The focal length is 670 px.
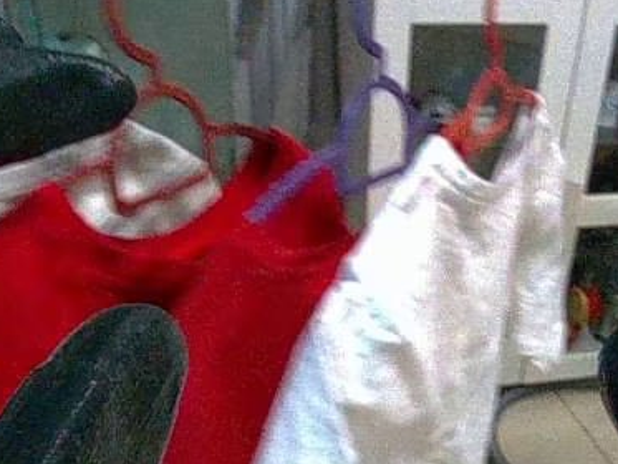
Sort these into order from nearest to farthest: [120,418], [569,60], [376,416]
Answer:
[120,418]
[376,416]
[569,60]

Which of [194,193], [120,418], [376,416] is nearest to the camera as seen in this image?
[120,418]

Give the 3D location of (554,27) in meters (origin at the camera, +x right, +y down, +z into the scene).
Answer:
(0.369, -0.307, 1.008)

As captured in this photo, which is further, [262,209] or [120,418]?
[262,209]

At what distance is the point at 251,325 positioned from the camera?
0.319 m

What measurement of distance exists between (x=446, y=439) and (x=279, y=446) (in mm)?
150

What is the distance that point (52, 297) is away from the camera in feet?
1.110

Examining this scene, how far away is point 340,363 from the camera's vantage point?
0.288m

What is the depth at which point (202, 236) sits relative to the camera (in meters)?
0.412

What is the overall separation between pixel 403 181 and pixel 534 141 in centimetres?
15.3

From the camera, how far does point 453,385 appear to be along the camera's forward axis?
39.1 cm

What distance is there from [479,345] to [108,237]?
23.0 centimetres

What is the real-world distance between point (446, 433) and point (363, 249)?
16.6cm

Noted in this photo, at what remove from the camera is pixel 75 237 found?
346 millimetres

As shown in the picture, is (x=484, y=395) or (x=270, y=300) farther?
(x=484, y=395)

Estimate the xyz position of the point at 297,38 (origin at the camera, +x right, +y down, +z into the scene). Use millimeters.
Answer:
(-20, -346, 1234)

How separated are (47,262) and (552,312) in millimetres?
388

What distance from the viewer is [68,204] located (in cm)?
34.5

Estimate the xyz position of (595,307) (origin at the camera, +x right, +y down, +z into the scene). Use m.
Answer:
(0.539, 0.141, 1.230)

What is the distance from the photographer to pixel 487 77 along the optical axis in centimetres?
38.8

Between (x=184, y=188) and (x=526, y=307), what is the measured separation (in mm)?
278

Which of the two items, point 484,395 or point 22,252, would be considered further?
point 484,395

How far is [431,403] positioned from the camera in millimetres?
350
